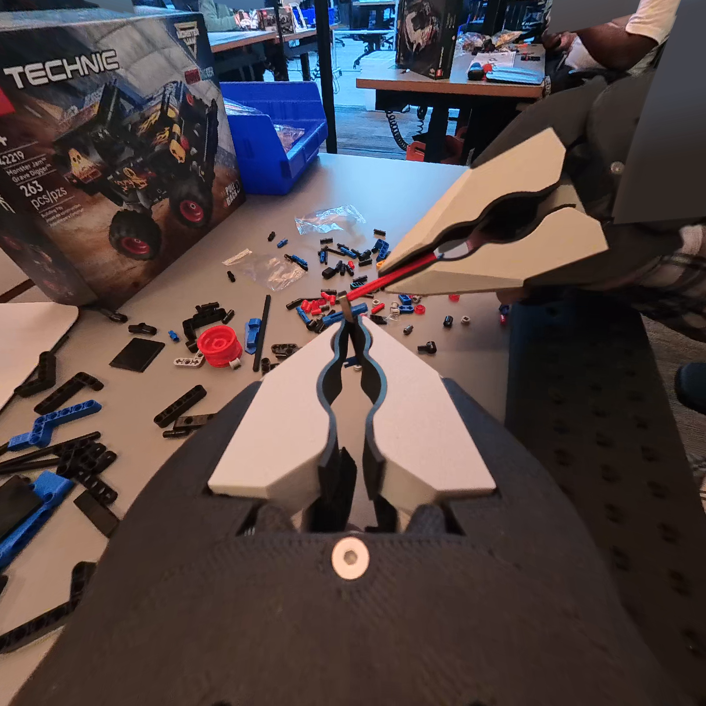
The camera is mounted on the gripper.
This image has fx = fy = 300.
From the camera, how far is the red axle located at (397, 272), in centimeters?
14.5 cm
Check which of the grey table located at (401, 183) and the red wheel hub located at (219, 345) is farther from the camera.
The grey table
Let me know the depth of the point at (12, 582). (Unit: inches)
6.4 in
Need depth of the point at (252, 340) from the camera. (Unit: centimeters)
26.0 cm
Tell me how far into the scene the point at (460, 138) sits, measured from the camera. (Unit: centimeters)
158.7 cm
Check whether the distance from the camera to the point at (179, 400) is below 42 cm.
Yes
